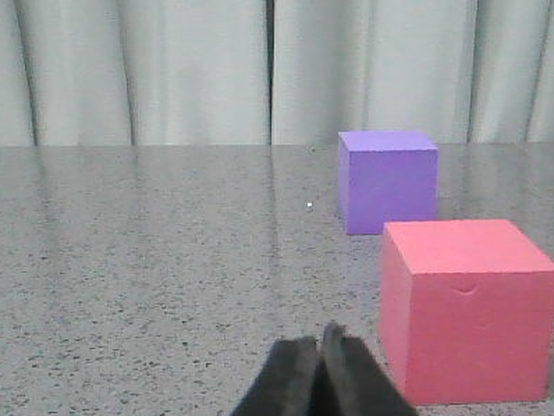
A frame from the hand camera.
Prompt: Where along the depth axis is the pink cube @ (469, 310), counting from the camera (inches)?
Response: It's about 10.5 inches away.

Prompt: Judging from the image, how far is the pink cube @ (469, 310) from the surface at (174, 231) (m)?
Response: Around 0.263 meters, point to point.

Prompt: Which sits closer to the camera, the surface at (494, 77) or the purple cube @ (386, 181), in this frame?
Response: The purple cube @ (386, 181) is closer.

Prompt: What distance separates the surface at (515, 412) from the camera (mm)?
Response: It's 271 millimeters away.

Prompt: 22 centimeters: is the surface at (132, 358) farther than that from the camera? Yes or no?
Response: Yes

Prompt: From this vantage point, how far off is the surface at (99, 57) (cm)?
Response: 70.1 centimeters.

